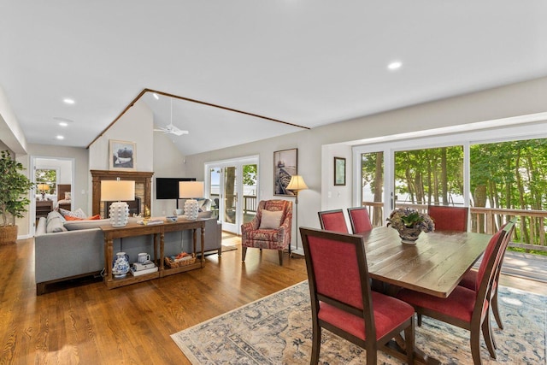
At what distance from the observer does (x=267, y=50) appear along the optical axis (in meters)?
2.09

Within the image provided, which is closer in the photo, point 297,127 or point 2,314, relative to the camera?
point 2,314

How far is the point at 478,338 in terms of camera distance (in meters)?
1.58

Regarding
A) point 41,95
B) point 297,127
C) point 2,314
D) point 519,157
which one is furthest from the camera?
point 297,127

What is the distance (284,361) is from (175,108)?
5.68m

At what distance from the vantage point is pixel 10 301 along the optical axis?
8.94 feet

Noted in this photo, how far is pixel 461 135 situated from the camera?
3729 mm

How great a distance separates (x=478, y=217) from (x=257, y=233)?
11.1 ft

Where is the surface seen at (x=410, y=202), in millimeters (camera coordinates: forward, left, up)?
(4301, -2288, -328)

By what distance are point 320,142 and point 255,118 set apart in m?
1.33

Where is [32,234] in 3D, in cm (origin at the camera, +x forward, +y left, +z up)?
(617, 576, -125)

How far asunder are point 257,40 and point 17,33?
1.67 metres

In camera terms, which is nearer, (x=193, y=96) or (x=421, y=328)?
(x=421, y=328)

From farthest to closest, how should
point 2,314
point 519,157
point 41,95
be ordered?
point 519,157 → point 41,95 → point 2,314

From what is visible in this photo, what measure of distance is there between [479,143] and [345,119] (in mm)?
1907

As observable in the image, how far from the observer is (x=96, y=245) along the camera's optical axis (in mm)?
3234

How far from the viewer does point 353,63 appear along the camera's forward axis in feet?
7.62

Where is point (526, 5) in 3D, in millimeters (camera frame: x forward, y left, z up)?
(1571, -1544, 1078)

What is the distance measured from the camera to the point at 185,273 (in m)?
3.60

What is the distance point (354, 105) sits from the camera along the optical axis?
11.3 feet

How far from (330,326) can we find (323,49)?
6.68 feet

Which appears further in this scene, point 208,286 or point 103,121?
point 103,121

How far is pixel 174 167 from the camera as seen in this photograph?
27.3ft
